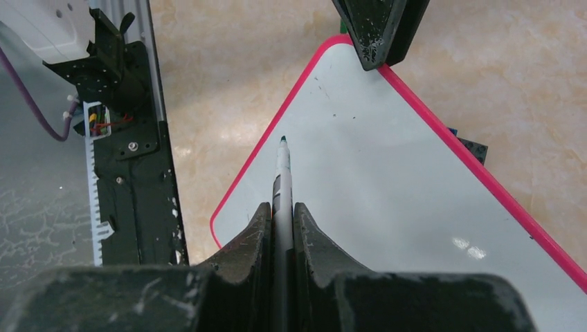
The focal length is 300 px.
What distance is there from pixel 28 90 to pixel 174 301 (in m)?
0.65

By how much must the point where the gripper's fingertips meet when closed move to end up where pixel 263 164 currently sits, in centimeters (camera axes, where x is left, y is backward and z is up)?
(2.4, -12.7, 2.3)

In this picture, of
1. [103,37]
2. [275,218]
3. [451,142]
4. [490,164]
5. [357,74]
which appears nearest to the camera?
[275,218]

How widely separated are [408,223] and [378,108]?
7.9cm

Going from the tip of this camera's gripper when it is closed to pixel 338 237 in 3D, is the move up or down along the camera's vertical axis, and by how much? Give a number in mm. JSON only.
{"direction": "down", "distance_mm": 36}

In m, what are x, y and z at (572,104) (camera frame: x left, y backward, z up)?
(-0.380, -0.404, 0.087)

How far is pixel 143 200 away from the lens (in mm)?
430

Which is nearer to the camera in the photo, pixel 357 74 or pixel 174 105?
pixel 357 74

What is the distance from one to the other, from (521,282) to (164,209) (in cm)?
40.6

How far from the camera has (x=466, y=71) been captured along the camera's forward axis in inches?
16.94

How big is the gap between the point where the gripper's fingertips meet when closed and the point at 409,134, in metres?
0.09

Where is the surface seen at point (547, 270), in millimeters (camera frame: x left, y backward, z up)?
(-134, -157, -54)

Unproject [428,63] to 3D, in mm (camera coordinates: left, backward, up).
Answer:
(-198, -439, 154)

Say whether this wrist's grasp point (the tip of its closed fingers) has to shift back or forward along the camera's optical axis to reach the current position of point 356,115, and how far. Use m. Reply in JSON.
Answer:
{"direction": "forward", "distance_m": 0.054}

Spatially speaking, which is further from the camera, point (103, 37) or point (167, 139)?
point (167, 139)

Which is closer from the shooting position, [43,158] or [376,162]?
[376,162]

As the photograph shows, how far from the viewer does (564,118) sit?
15.76 inches

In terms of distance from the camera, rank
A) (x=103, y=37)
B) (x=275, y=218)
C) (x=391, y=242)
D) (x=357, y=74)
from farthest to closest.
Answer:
1. (x=103, y=37)
2. (x=391, y=242)
3. (x=357, y=74)
4. (x=275, y=218)

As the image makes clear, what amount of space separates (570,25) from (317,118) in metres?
0.47

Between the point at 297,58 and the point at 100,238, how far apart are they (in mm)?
391

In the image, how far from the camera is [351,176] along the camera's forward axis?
0.22 m

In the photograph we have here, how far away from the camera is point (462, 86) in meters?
0.42

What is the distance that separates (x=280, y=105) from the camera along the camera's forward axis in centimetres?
44.7

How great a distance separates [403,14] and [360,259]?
0.570 ft

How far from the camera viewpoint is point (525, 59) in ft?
1.40

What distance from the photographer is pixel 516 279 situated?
0.17m

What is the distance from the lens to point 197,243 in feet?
1.35
